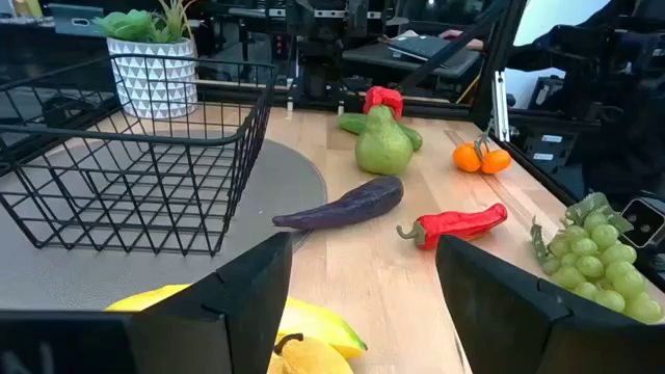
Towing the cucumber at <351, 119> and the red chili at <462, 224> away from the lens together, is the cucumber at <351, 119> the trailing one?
No.
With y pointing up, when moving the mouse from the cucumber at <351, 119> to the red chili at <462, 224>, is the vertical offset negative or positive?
Negative.
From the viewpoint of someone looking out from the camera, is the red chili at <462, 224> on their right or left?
Right.
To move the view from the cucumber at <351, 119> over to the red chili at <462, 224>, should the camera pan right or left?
Right.
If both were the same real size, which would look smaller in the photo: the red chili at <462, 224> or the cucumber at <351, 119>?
The cucumber.
